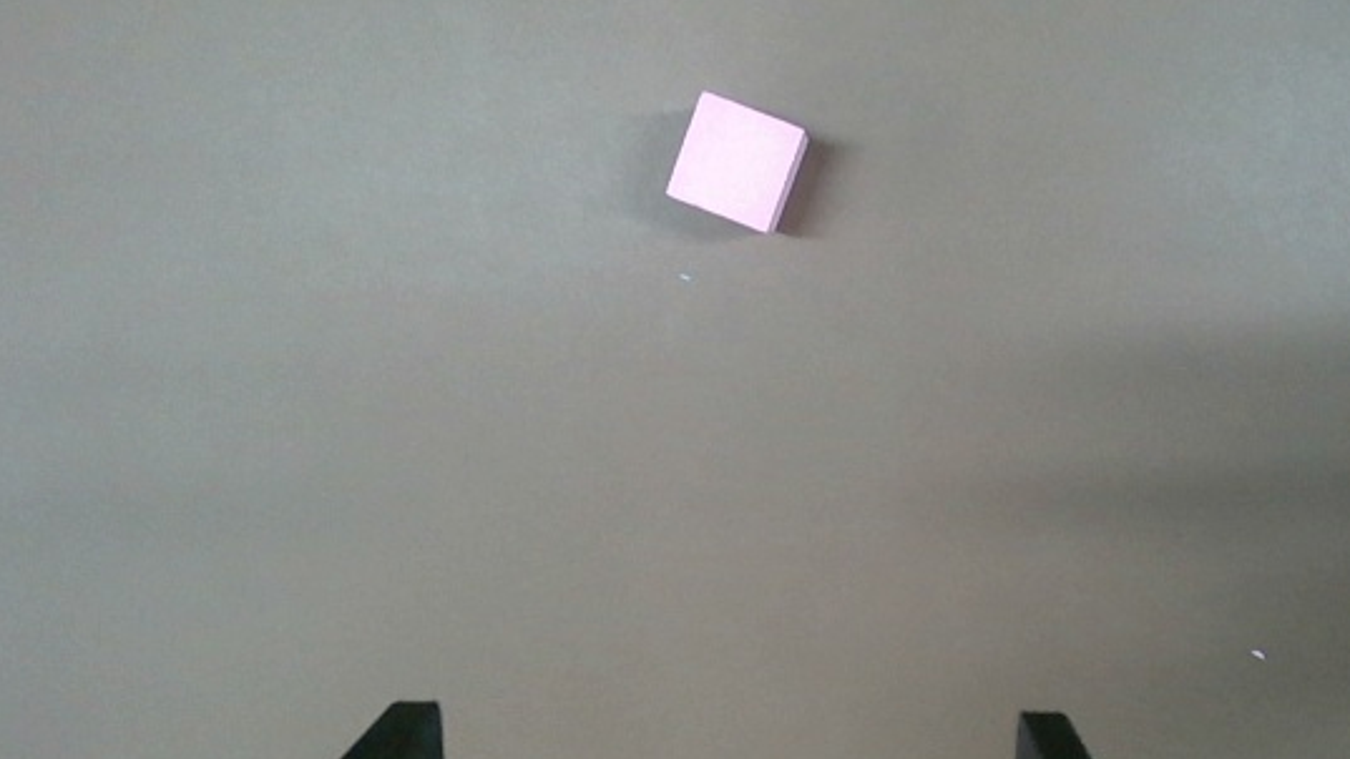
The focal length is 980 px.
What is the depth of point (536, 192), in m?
0.60
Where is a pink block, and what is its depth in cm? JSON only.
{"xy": [742, 154], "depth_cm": 52.9}
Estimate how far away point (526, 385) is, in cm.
62.2
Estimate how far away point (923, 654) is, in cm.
63.4
